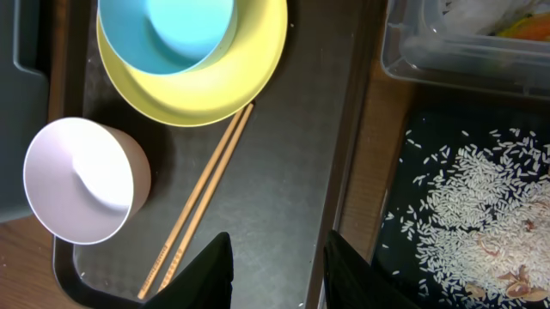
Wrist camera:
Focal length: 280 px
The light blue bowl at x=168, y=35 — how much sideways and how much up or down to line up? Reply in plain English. You'd go 10.3 centimetres to the left and 6.3 centimetres up.
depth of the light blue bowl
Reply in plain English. Somewhere near 27.3 centimetres.
